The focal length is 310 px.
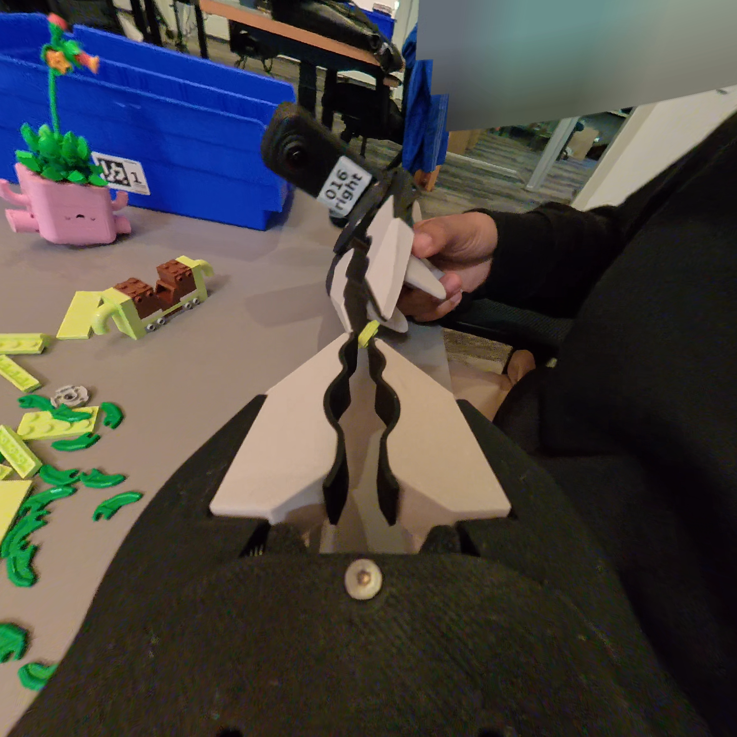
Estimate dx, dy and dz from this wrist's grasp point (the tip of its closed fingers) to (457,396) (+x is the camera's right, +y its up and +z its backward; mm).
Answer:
(84, -41, -140)

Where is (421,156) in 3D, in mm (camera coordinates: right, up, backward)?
(314, 1254, -1828)

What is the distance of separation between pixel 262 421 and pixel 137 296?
0.177 metres

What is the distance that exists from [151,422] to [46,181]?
0.198 m

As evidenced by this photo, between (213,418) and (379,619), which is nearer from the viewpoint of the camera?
(379,619)

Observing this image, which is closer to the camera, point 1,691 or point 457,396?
point 1,691

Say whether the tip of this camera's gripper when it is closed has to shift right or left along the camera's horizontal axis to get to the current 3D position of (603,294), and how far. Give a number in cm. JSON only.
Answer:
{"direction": "right", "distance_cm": 15.0}

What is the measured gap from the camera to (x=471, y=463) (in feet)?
0.244

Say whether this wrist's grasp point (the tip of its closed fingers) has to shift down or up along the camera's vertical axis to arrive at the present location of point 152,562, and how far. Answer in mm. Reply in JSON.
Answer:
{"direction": "down", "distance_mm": 49}

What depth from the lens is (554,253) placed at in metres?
0.266

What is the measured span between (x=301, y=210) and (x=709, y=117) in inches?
121.61

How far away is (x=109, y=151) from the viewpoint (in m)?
0.279

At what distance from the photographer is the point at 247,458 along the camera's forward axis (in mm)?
75

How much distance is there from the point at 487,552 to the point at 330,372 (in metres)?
0.068

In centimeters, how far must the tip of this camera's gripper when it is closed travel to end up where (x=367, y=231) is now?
11.5

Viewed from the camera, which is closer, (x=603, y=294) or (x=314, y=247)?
(x=603, y=294)

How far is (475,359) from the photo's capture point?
133.1cm

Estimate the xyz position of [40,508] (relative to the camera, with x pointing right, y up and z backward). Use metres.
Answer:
(-0.150, -0.064, -0.141)

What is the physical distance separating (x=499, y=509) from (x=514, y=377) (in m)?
0.308

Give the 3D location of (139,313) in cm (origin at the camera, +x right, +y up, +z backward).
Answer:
(-15.4, 3.7, -20.7)

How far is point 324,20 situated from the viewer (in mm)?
1086

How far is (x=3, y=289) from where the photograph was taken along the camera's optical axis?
0.716 feet

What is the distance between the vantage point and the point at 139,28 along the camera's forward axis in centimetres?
269.7

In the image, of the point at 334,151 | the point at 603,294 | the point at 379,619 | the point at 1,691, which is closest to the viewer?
the point at 379,619

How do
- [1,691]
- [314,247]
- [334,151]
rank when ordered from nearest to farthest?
[1,691] < [334,151] < [314,247]

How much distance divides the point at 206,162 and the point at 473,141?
4634 mm

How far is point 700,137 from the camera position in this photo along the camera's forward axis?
2.039m
